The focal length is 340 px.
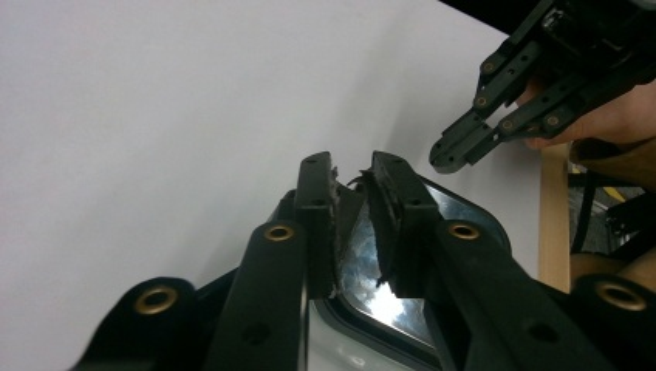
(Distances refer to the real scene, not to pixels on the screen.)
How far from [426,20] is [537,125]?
0.861 ft

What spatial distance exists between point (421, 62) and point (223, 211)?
0.260 m

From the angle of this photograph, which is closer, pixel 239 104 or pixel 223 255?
pixel 223 255

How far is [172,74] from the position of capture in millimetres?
255

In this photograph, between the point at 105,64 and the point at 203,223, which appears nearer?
the point at 203,223

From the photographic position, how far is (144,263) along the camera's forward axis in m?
0.185

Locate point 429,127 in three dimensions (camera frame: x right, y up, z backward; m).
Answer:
(0.091, 0.053, -0.304)

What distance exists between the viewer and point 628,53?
0.171 metres

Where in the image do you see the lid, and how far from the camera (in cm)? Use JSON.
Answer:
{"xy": [370, 291], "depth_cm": 12.4}

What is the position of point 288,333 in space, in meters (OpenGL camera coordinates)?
(-0.006, -0.022, -0.049)

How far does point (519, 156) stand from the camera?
1.033 feet

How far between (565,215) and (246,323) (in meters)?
0.329

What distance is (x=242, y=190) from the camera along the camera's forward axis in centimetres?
22.3

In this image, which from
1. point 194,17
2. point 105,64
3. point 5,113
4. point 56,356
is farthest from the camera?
point 194,17

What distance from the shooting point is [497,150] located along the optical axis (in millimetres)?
311

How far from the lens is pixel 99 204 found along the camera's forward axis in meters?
0.193

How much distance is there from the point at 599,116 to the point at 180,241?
271mm

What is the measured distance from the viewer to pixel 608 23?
0.168 meters
